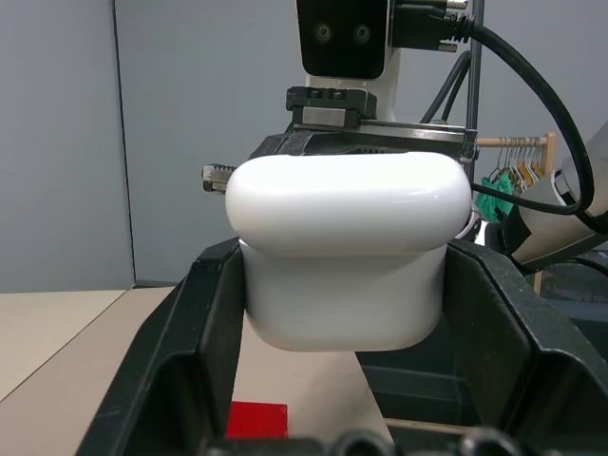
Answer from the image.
1. how far apart the spot at (309, 427) and the spot at (605, 232)
(in cm) Return JSON.
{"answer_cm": 27.2}
2. For the spot at (315, 263) and the spot at (332, 422), whose distance to the camera is larger? Return JSON.
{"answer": "spot at (332, 422)"}
3. Between the spot at (309, 427) and the spot at (605, 232), what's closest to the camera? Return JSON.
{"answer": "spot at (605, 232)"}
